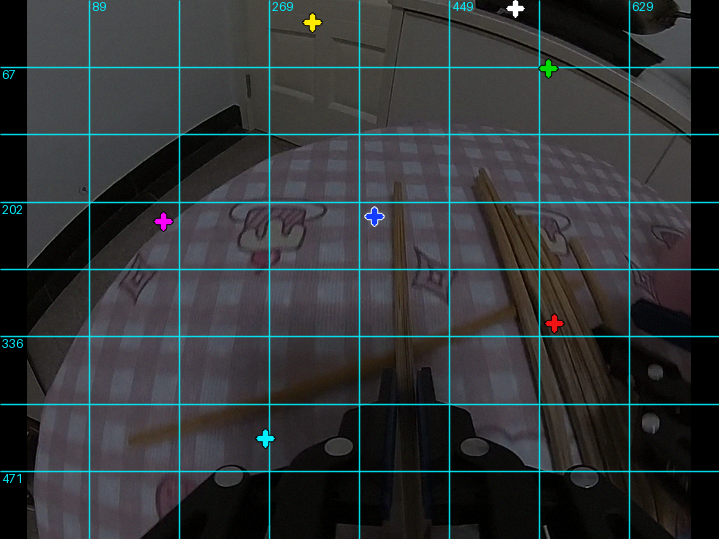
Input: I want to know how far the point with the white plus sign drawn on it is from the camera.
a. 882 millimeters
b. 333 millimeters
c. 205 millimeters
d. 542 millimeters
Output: b
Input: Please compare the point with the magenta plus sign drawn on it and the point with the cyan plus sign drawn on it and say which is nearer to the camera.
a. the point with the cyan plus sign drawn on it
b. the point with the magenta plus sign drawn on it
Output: a
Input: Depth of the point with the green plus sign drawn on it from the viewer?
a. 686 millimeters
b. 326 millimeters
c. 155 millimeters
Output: b
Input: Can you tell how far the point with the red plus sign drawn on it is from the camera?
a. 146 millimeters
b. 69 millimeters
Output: a
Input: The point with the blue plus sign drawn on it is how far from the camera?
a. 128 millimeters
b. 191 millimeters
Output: b
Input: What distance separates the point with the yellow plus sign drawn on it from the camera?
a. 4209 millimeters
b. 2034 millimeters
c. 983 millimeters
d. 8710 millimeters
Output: c
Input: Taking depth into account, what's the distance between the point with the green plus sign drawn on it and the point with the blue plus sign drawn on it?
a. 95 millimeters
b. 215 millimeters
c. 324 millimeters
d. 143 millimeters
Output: c
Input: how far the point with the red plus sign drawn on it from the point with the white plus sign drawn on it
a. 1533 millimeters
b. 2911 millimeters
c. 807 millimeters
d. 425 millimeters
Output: d
